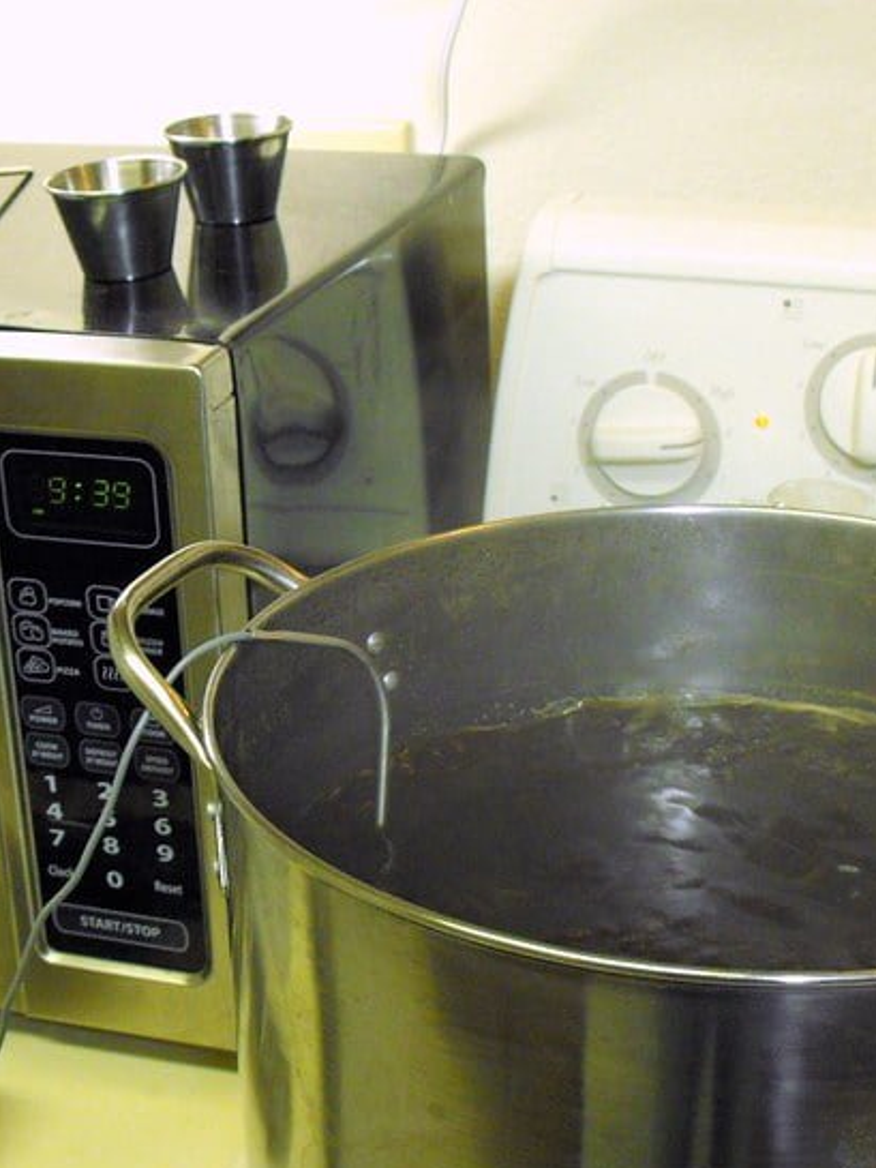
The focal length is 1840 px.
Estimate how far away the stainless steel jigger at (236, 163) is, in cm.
86.4
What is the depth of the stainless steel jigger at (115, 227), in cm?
78.4
